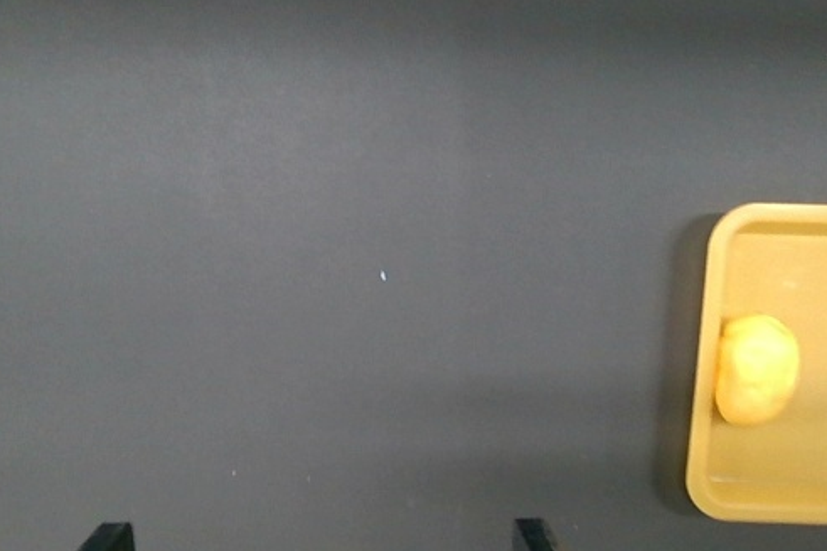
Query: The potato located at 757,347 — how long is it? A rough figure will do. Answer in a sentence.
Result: It's about 9 cm long.
